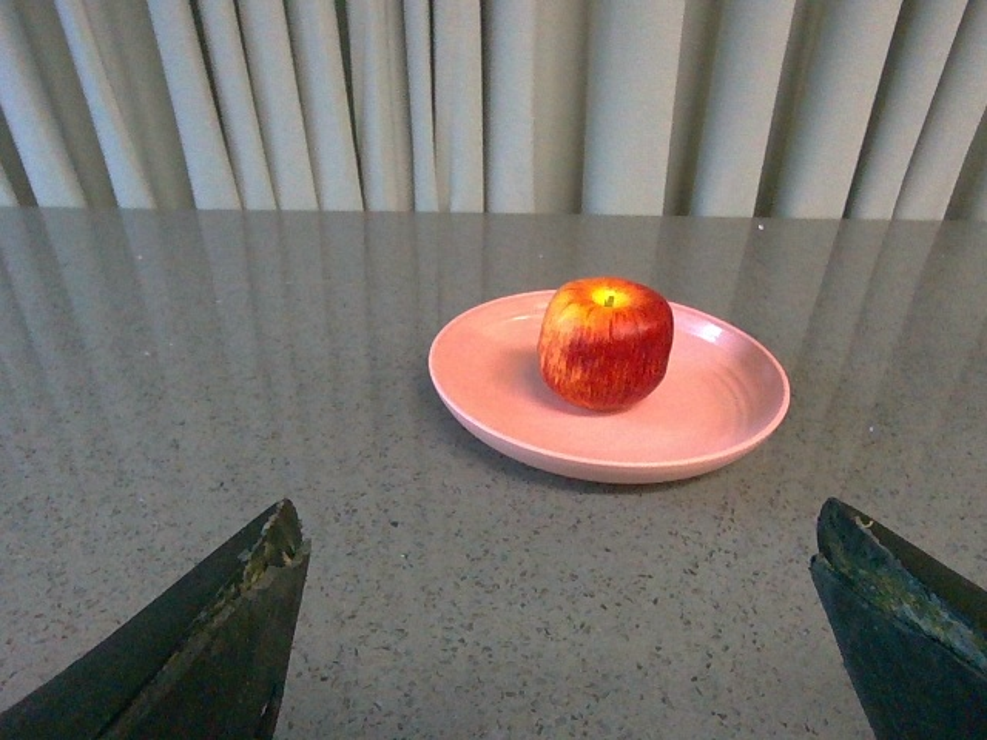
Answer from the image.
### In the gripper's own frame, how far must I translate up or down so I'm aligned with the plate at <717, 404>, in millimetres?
114 millimetres down.

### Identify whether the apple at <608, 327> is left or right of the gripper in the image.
Right.

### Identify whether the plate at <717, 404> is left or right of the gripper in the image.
Right.

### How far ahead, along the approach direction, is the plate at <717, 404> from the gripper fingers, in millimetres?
Approximately 211 millimetres.

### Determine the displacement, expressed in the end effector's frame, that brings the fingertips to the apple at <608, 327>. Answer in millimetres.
48 millimetres right, then 59 millimetres down, then 195 millimetres forward.

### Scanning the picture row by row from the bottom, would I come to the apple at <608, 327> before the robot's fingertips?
No.

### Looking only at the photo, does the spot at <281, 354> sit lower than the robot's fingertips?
No.

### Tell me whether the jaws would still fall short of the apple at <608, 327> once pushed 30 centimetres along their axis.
No.

